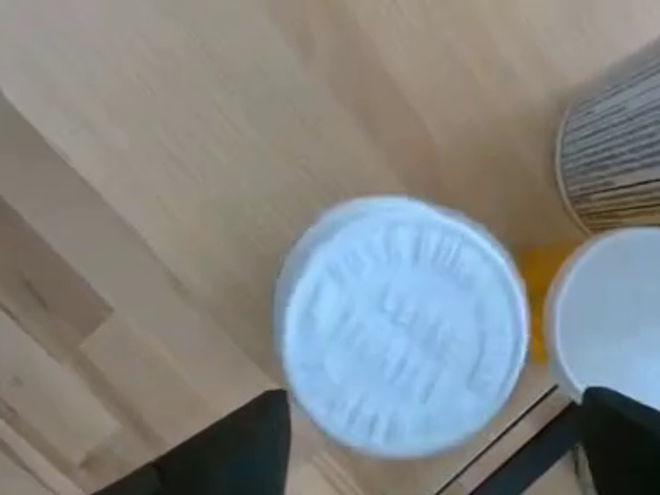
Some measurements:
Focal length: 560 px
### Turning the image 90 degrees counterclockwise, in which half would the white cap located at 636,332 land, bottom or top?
Top.

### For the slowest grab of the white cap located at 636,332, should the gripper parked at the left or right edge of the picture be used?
Left.

